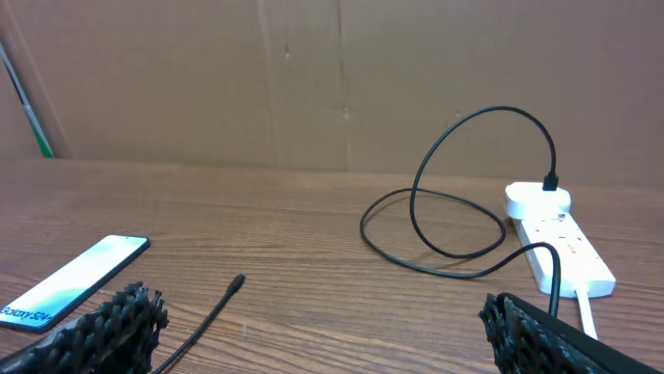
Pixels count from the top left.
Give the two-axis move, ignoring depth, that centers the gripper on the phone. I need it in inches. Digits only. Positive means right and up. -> [-12.2, -7.7]
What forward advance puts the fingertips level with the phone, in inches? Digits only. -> 7.5
